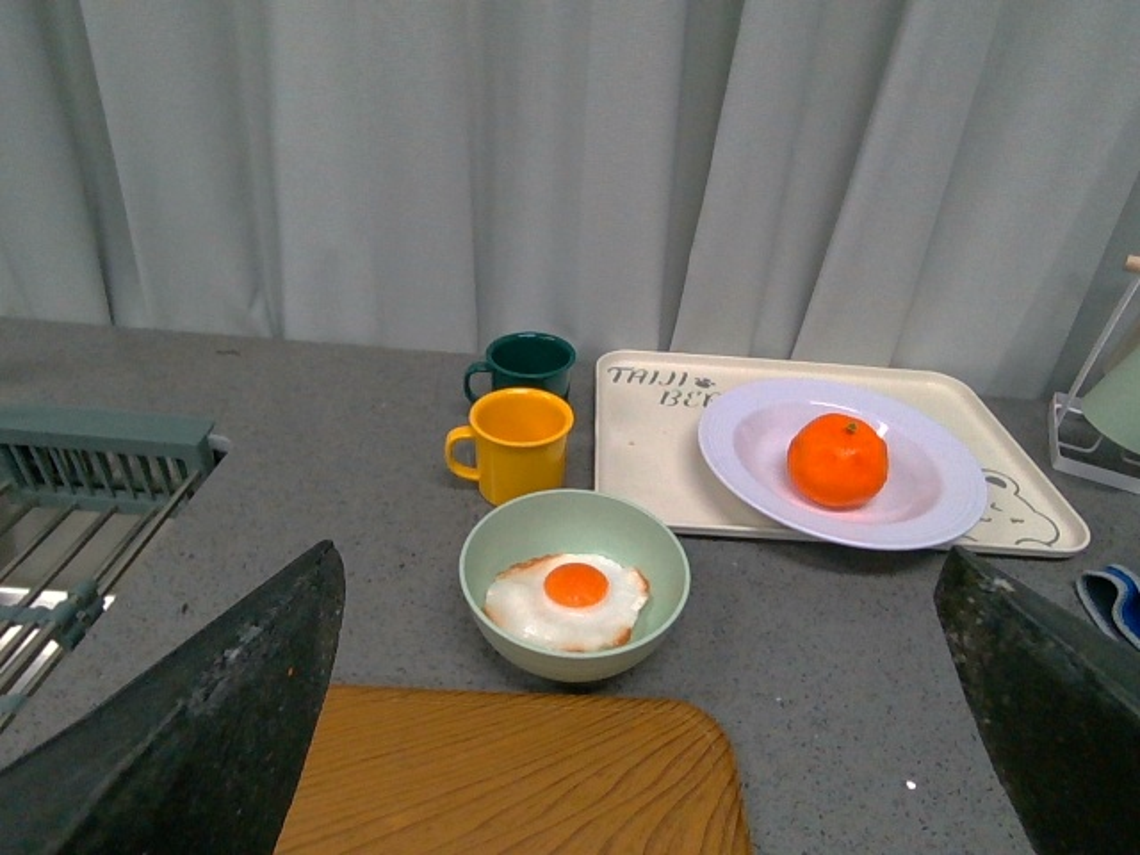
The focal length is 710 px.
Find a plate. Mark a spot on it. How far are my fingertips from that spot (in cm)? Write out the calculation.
Where the fingertips would meet: at (640, 567), depth ≈ 10.2 cm
Plate: at (932, 499), depth ≈ 56.3 cm
Ahead = object depth − fingertip depth = 56.3 − 10.2 = 46.1 cm
Right of the fingertips ≈ 27.9 cm
Down from the fingertips ≈ 3.1 cm
Total distance = √(ahead² + right² + down²) = √(46.1² + 27.9² + 3.1²) = 54.0 cm
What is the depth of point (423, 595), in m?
0.461
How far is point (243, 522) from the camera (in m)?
0.514
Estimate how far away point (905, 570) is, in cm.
50.9
